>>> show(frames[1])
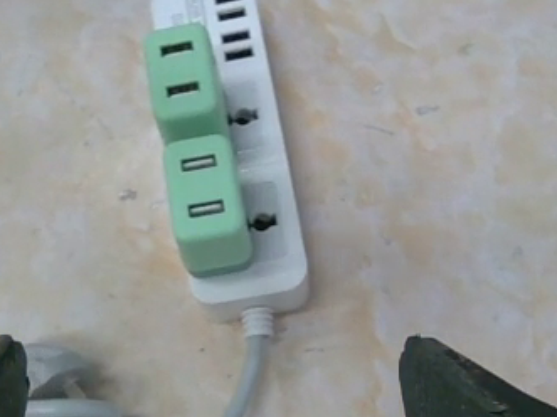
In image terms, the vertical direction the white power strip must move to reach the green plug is down.
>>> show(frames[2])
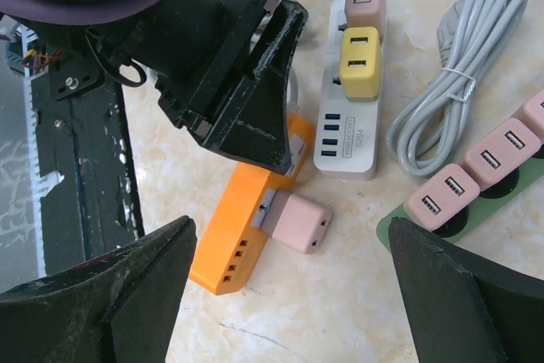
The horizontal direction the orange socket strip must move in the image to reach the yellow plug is right.
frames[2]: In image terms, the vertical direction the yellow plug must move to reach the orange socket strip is down.
